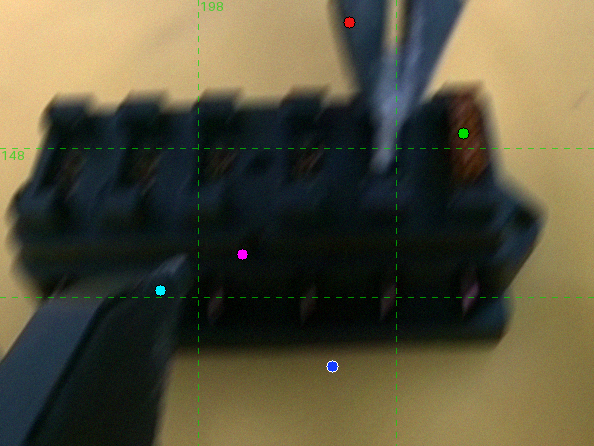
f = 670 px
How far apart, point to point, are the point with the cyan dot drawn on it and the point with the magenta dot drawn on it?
25 millimeters.
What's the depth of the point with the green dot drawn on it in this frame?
118 millimeters.
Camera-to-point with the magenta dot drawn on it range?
119 millimeters.
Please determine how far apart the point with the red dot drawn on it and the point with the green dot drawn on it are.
29 millimeters.
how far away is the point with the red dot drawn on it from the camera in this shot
108 millimeters.
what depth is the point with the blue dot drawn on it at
129 millimeters.
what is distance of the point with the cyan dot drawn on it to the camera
96 millimeters.
